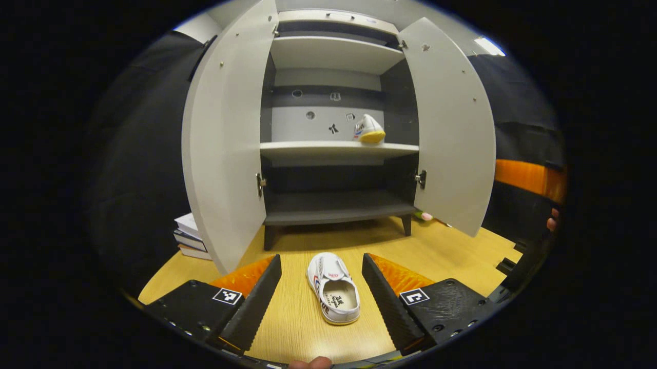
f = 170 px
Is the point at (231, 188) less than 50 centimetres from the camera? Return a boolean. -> True
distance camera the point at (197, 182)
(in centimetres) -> 13.1 centimetres
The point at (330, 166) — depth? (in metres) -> 0.628 metres
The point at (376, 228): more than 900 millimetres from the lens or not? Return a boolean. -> False
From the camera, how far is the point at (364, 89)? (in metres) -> 0.590 metres
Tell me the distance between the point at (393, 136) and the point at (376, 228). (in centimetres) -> 39.1 centimetres
